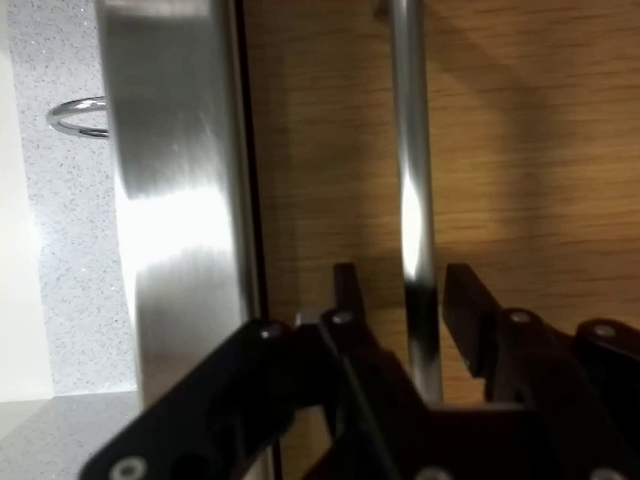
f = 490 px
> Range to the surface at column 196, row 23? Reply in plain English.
The distance between the lens and the surface at column 196, row 23 is 13.9 centimeters.
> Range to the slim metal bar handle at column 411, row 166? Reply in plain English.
The distance between the lens and the slim metal bar handle at column 411, row 166 is 14.2 centimeters.
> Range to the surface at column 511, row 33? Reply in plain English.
The distance between the lens and the surface at column 511, row 33 is 16.8 centimeters.
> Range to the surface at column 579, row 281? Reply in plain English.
The distance between the lens and the surface at column 579, row 281 is 17.7 centimeters.
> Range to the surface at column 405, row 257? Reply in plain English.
The distance between the lens and the surface at column 405, row 257 is 14.8 centimeters.
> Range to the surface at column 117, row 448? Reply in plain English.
The distance between the lens and the surface at column 117, row 448 is 8.2 centimeters.
